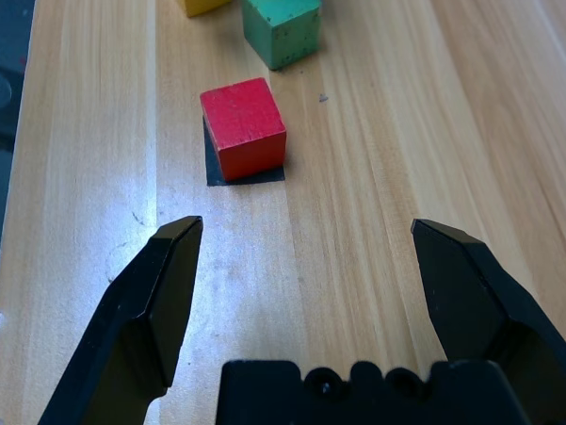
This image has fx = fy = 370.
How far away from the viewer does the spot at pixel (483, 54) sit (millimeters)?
The spot at pixel (483, 54) sits about 278 mm away.
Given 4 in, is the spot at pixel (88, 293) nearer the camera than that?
No.
